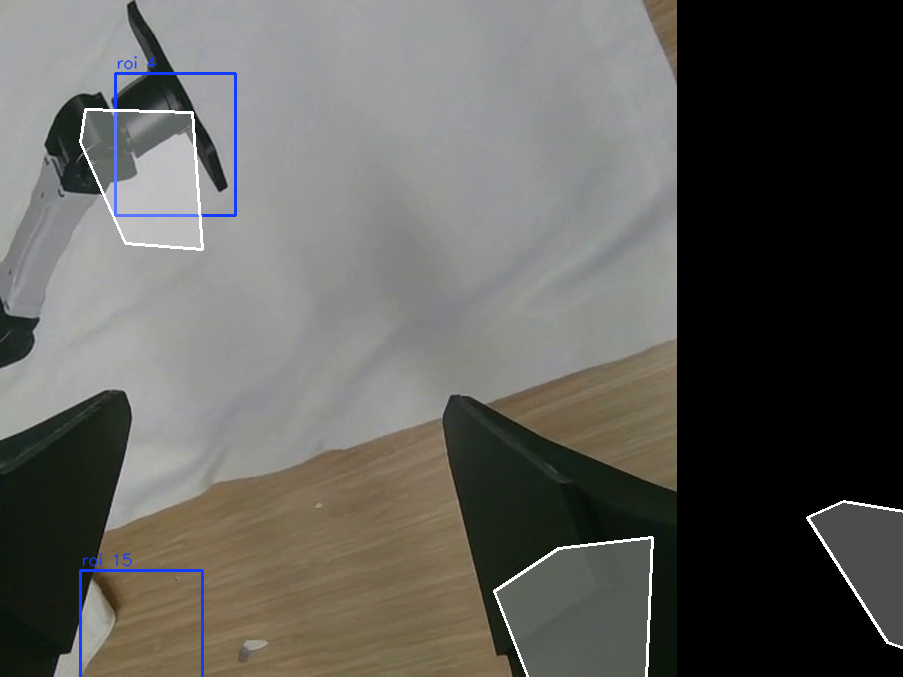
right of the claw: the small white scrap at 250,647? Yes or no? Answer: No
